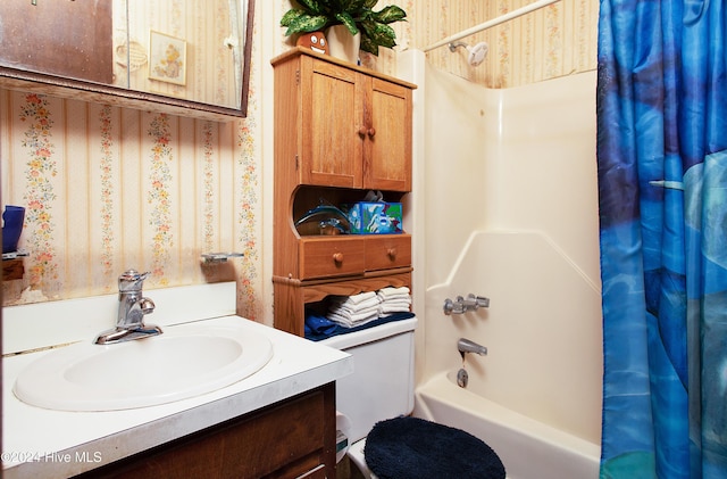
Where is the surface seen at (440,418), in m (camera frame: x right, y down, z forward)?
(0.30, 0.71, 1.78)

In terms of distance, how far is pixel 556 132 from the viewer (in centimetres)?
211

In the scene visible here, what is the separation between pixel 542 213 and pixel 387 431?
4.30ft

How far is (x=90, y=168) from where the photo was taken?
1.11m

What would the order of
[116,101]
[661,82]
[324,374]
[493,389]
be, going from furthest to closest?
[493,389]
[661,82]
[116,101]
[324,374]

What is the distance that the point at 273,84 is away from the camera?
1.45 m

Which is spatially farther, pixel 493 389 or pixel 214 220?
pixel 493 389

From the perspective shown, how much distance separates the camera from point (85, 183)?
3.63 feet

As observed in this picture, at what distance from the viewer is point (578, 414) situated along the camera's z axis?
1889 mm

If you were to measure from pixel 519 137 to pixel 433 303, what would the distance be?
3.18 feet

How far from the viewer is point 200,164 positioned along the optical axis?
4.29 ft

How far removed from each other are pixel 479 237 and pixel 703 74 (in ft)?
3.76

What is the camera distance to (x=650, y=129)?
1314 mm

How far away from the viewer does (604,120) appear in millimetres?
1380

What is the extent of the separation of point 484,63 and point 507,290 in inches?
48.4

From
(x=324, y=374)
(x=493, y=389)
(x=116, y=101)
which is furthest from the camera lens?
(x=493, y=389)

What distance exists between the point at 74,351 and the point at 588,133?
6.71 ft

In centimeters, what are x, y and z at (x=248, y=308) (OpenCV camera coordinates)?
(-37, 22, 143)

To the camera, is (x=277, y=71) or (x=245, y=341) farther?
(x=277, y=71)

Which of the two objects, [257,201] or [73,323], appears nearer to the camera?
[73,323]

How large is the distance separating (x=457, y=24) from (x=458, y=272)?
4.14 feet

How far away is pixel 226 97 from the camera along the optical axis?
1.26 metres

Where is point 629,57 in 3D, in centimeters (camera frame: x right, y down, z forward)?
(80, -55, 135)
